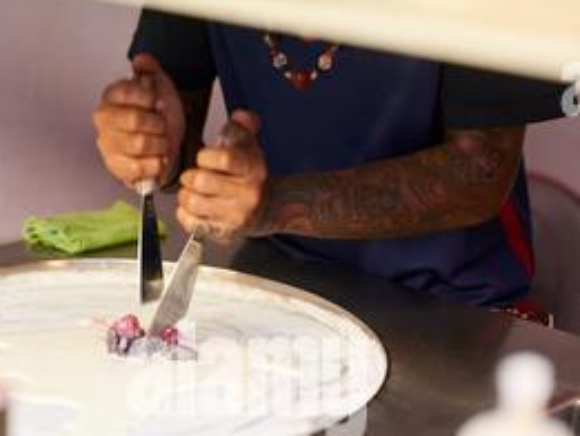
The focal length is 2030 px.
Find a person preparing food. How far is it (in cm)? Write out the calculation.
Pixel: (334, 154)
Endpoints: (107, 87), (530, 212)
Apparent size = sqrt((530 - 107)^2 + (212 - 87)^2) = 441 px
Physical size: about 47.9 cm
Distance from the camera = focal length * physical size / apparent size = 2030 * 47.9 / 441 = 220.5 cm
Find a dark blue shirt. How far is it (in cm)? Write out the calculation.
Pixel: (372, 134)
Endpoints: (145, 14), (532, 250)
Apparent size = sqrt((532 - 145)^2 + (250 - 14)^2) = 453 px
Physical size: about 50.3 cm
Distance from the camera = focal length * physical size / apparent size = 2030 * 50.3 / 453 = 225.4 cm
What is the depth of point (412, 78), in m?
2.209
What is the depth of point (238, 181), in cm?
203.9
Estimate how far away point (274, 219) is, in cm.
211.3
